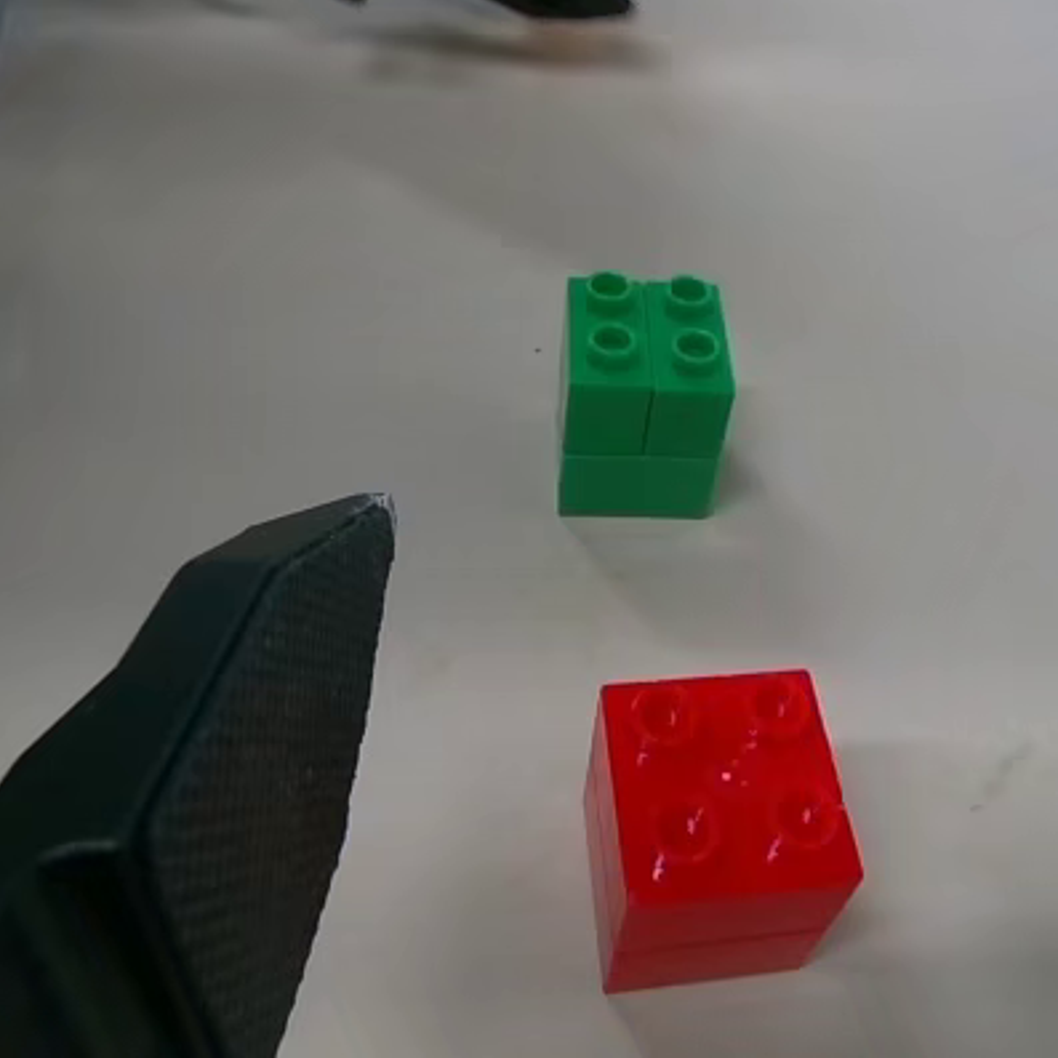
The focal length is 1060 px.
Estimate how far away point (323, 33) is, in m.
0.313
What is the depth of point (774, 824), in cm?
13.4
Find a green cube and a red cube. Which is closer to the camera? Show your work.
Green cube: pixel (686, 313), depth ≈ 20.0 cm
Red cube: pixel (720, 838), depth ≈ 13.3 cm
Comparison: 13.3 < 20.0
Closer: red cube
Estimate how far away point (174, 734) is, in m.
0.061
